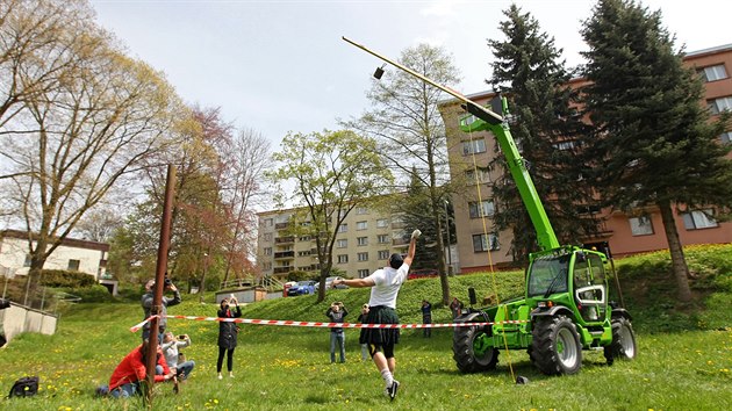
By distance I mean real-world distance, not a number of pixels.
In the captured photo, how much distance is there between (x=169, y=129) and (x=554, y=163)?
2159cm

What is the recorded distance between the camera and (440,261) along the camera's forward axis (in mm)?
22250

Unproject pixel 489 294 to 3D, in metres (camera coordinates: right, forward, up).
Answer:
(6.85, 22.84, -4.92)

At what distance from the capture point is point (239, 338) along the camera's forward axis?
23078mm

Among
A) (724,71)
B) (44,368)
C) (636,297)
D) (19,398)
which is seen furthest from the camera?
(724,71)

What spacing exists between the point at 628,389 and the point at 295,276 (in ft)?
179

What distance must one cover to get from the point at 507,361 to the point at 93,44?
2276cm

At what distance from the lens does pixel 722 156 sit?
1612 centimetres

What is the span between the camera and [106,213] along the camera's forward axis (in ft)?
82.1

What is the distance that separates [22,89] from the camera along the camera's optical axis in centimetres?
1855

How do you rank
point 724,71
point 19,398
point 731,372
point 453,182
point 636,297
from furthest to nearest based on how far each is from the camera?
point 724,71 → point 453,182 → point 636,297 → point 731,372 → point 19,398

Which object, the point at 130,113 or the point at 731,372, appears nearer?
the point at 731,372

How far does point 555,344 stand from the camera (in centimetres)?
788

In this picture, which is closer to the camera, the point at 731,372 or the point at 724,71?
the point at 731,372

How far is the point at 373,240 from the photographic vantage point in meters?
72.1

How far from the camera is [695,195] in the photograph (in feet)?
54.1

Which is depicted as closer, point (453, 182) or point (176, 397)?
point (176, 397)

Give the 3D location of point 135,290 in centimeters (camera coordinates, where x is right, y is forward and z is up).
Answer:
(-2534, 4531, -938)

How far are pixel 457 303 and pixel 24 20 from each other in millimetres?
22665

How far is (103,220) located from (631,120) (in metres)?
29.7

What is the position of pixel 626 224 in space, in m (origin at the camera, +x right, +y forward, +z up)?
(19.54, 30.89, -1.44)

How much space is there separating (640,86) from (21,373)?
24.5 m

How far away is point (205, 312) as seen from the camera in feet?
92.8
